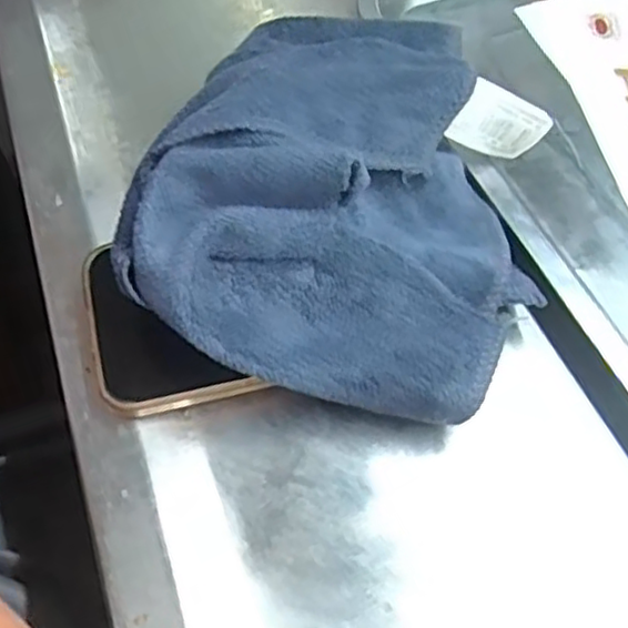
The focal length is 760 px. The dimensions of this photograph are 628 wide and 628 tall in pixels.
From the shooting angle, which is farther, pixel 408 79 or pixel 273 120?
pixel 408 79

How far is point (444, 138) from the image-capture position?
12.66 inches

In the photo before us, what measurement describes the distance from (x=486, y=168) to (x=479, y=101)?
0.035 metres

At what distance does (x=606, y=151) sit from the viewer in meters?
0.361

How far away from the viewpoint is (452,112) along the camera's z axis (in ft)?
1.005

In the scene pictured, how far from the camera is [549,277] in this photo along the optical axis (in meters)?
0.300

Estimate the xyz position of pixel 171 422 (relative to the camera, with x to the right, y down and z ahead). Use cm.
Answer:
(-5.4, 4.1, 28.9)

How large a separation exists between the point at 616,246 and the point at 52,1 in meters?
0.317

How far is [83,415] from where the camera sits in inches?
11.33

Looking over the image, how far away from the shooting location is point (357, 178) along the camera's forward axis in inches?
10.21

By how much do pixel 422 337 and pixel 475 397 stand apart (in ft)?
0.092

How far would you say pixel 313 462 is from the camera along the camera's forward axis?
11.20 inches

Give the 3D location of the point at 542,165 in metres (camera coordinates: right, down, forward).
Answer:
(0.108, -0.070, 0.357)

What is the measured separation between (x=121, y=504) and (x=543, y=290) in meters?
0.178

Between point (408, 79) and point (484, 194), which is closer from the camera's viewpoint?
point (408, 79)

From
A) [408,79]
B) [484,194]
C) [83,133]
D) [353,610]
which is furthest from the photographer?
[83,133]

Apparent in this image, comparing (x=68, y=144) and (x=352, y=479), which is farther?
(x=68, y=144)

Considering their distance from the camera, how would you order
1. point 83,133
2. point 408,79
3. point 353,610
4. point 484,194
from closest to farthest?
point 353,610 < point 408,79 < point 484,194 < point 83,133

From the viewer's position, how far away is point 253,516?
27.4 cm

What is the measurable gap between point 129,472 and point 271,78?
153 mm

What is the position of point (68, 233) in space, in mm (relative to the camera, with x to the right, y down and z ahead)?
(-108, -35, 332)

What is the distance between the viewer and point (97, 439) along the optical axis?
0.282 m

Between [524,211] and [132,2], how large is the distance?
0.279 meters
